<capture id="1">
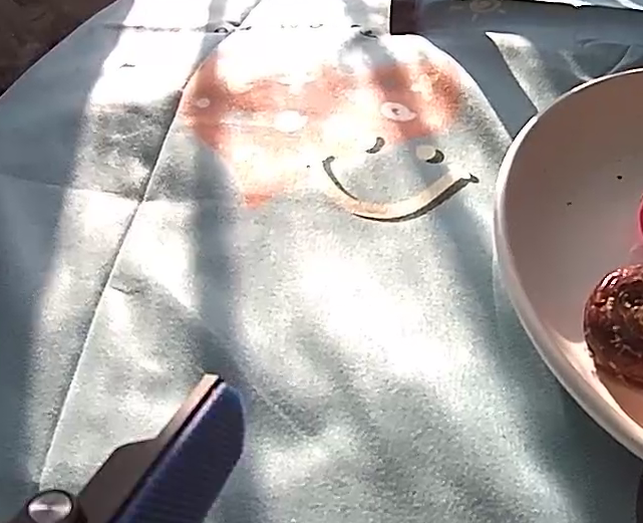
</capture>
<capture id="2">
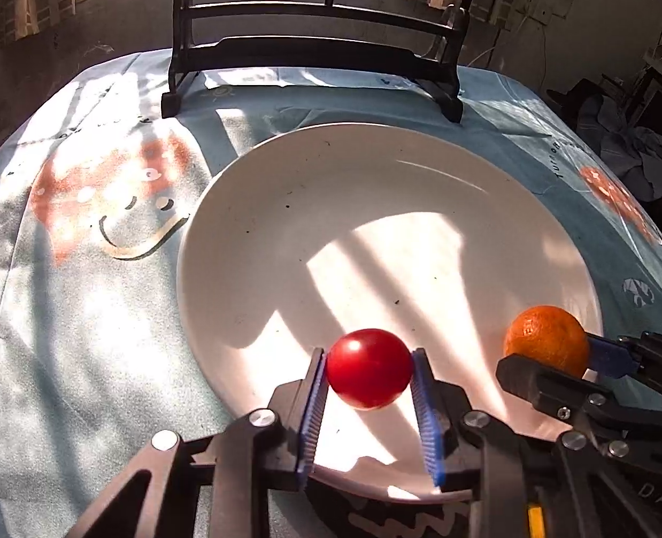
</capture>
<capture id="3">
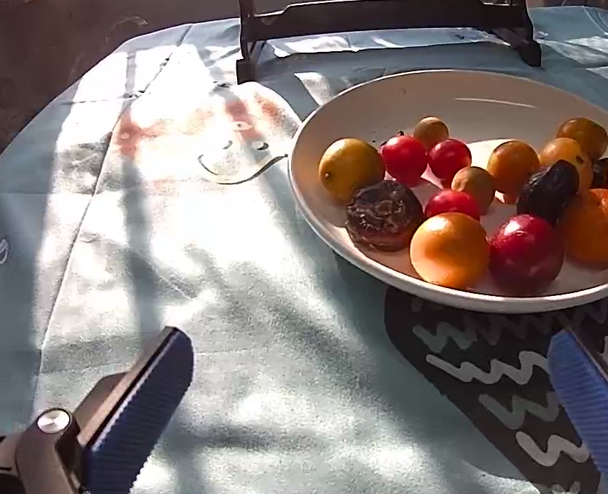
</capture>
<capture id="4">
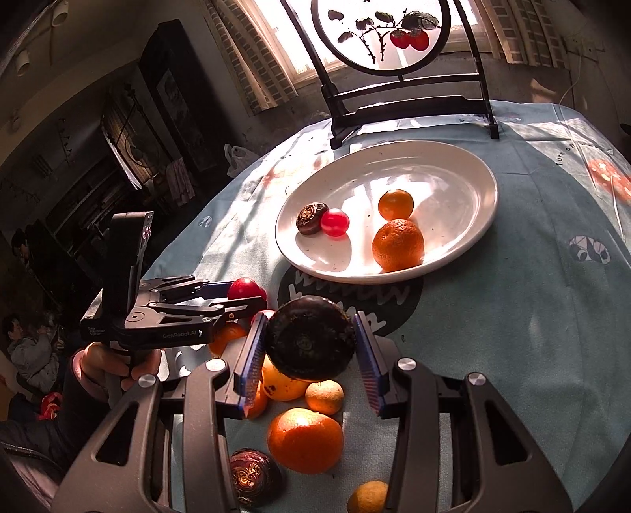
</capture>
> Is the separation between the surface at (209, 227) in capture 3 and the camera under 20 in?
yes
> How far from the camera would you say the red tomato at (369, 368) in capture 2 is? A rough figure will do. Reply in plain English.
4 in from the camera.
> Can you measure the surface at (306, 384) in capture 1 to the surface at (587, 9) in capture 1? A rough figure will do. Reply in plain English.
roughly 14 in
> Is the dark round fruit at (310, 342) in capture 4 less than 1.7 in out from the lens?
no
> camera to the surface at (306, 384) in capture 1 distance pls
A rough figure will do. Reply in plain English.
Looks like 8 in.
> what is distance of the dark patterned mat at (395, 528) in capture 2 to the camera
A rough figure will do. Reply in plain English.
Looks like 4 in.
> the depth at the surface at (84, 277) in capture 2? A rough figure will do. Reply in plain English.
Maybe 7 in.
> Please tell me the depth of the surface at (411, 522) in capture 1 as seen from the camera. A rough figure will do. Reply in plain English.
I'd say 7 in.
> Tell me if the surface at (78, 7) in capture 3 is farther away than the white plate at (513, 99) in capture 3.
yes
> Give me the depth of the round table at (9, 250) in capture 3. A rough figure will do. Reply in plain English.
About 11 in.
